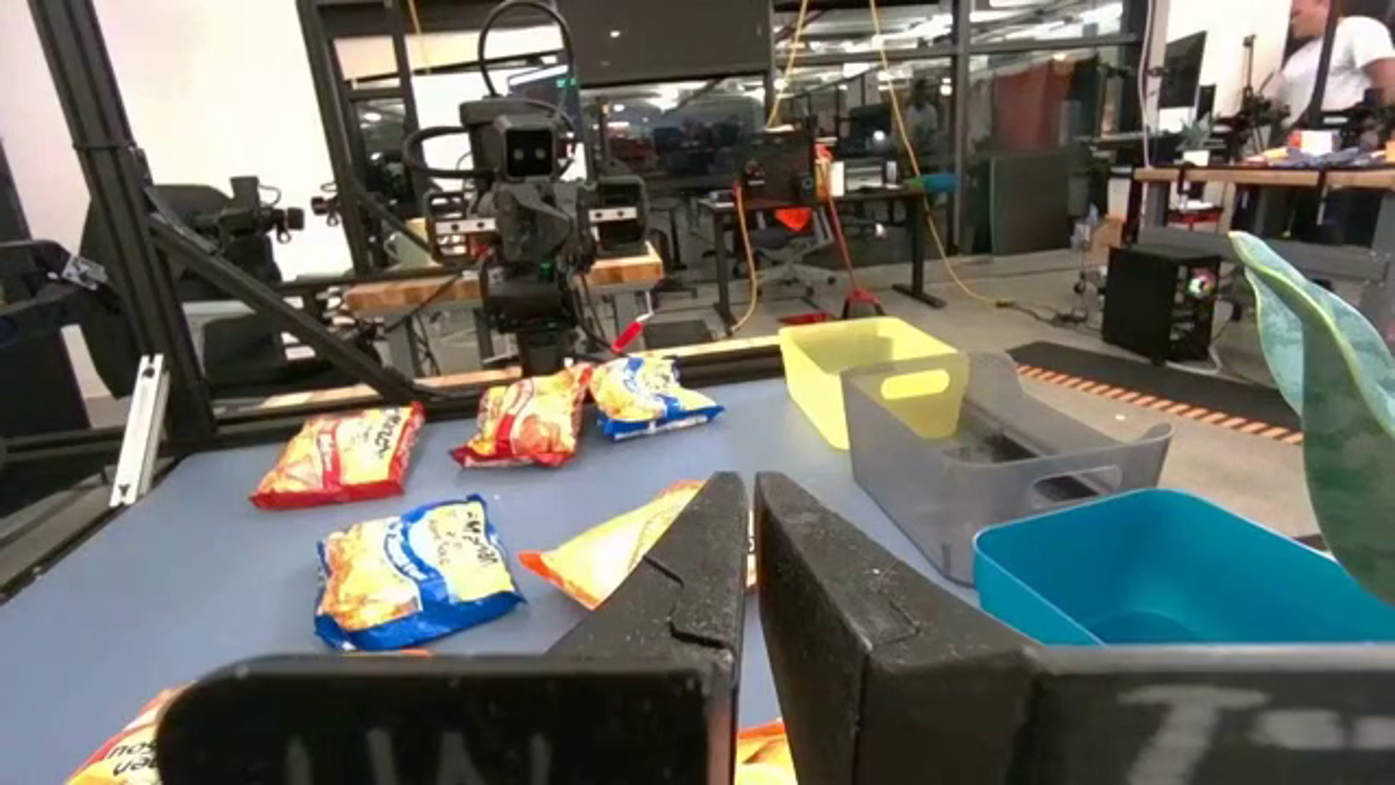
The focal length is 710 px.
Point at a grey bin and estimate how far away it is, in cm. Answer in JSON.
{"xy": [995, 469], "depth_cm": 37.2}
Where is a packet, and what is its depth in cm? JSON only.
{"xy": [415, 570], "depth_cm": 41.4}
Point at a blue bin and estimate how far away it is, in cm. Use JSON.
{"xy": [1141, 568], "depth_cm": 36.8}
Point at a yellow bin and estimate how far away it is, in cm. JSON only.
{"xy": [831, 347], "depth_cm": 74.1}
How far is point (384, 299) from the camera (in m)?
1.682
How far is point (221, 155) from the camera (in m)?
2.566
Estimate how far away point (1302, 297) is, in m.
0.169
